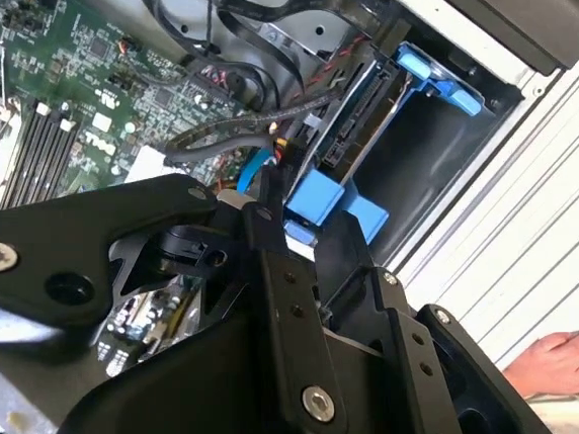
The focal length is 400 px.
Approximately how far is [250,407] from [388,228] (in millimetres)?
197

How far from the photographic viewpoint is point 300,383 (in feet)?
0.219

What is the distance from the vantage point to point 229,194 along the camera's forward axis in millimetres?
129

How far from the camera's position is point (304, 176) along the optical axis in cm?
21.8

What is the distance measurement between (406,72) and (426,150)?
75 mm

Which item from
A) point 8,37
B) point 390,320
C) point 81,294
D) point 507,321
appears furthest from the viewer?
point 507,321

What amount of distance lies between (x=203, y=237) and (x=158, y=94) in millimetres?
261

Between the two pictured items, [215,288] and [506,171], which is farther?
[506,171]

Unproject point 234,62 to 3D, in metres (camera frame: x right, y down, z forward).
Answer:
(-0.043, -0.121, 0.316)

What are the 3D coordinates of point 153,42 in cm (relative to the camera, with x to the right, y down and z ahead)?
(-11.0, -14.0, 32.4)

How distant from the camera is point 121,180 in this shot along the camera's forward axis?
0.359m

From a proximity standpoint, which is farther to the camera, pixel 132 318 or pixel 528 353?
pixel 528 353

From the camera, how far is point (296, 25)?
0.781 feet

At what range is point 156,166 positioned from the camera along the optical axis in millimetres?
349

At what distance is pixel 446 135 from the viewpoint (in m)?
0.246

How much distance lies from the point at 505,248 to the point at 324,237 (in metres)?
0.307

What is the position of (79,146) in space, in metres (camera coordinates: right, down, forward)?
(-0.182, -0.061, 0.347)

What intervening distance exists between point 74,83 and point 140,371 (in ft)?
1.094

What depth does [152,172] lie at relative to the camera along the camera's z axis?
349 millimetres

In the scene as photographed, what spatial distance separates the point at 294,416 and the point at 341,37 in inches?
8.99

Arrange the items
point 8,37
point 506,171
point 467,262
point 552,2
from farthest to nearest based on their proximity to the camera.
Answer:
point 467,262, point 506,171, point 8,37, point 552,2

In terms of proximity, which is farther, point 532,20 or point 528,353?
point 528,353

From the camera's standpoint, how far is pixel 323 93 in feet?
0.726
